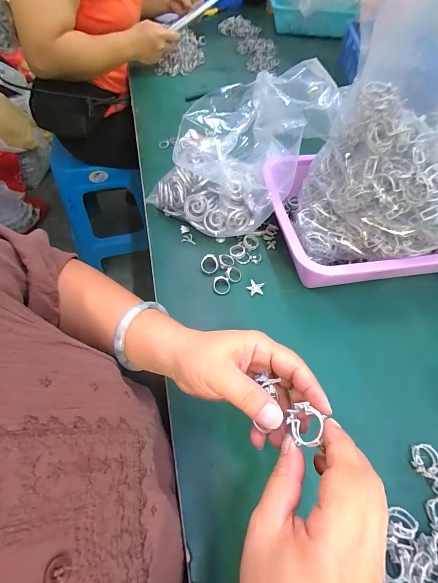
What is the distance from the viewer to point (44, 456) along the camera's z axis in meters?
0.172

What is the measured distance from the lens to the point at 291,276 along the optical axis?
0.436 m

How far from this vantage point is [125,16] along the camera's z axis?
665mm

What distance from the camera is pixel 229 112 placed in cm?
37.2

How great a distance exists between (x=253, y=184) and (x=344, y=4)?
31.83 inches

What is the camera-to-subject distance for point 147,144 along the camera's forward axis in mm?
595

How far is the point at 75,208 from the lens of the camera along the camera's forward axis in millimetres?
1010

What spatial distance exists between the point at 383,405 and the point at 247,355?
21.2 centimetres

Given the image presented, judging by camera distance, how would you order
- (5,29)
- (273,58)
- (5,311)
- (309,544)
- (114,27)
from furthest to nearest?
1. (5,29)
2. (273,58)
3. (114,27)
4. (5,311)
5. (309,544)

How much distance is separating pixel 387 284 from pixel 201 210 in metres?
0.289

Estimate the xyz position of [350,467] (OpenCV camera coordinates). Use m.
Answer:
(0.072, 0.097, 0.171)

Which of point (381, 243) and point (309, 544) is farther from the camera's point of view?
point (381, 243)

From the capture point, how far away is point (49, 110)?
707 millimetres

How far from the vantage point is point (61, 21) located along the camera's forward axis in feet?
1.861

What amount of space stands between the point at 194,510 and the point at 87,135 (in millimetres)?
837

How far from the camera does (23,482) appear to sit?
0.528 feet

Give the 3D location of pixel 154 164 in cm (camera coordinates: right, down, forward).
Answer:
(-12.1, -24.0, 57.1)

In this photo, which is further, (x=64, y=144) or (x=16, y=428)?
(x=64, y=144)

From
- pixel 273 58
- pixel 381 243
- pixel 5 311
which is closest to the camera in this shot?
pixel 5 311

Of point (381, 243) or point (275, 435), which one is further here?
point (381, 243)

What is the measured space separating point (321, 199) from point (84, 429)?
1.174 ft

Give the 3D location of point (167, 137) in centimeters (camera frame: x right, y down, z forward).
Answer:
(-10.1, -30.2, 59.3)
